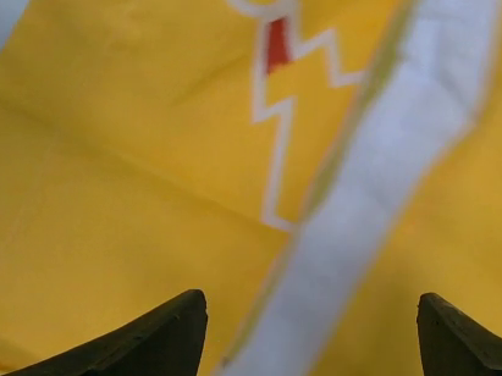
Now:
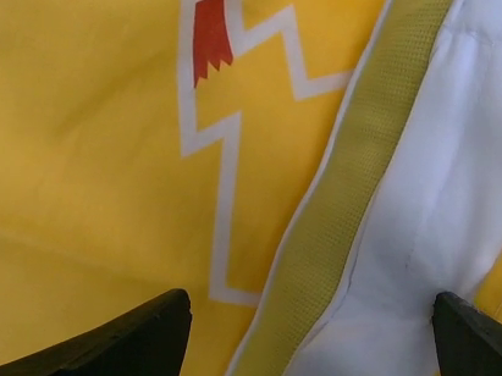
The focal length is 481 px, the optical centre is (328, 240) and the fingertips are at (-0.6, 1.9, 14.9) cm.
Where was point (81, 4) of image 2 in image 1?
[197, 22]
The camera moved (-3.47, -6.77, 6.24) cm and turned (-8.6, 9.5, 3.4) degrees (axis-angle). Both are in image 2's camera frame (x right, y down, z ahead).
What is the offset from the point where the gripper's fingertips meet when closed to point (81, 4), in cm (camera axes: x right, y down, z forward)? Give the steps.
Match in image 1: (197, 22)
Lens distortion: small
Corrected for the turn = (197, 22) rotated by (8.6, -9.5, -3.4) degrees = (72, -79)
Parallax in y = -79 - 4 = -83 px
Pixels from centre = -79 - 240 = -319 px
Depth = (focal length * move down - pixels from centre * move ahead) / parallax = (481 * (-6.77) - (-319) * 6.24) / (-83) = (-3256.37 - (-1990.56)) / (-83) = -1265.81 / (-83) = 15.3 cm
Right of the camera ≈ -8.0 cm
Down from the camera ≈ -7.6 cm
From the fingertips = (right, down, depth) - fingertips = (-8.0, -7.6, 15.3) - (-0.6, 1.9, 14.9) = (-7.4, -9.5, 0.4) cm
Would closing now pinch that exact spot? no
